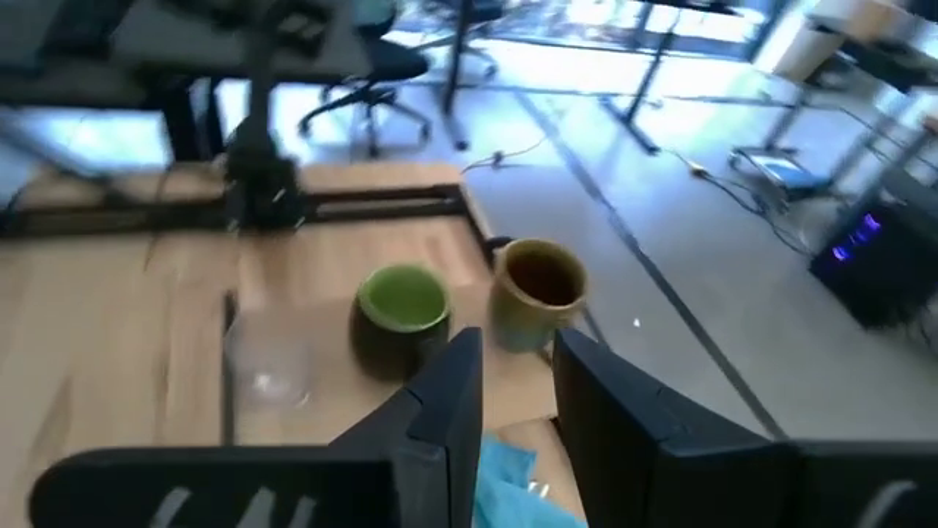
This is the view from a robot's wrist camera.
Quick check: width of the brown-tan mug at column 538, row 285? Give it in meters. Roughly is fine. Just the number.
0.10
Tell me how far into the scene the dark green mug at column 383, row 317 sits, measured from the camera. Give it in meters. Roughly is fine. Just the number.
0.47
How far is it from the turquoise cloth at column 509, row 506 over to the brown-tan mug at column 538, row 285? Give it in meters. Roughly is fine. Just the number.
0.26
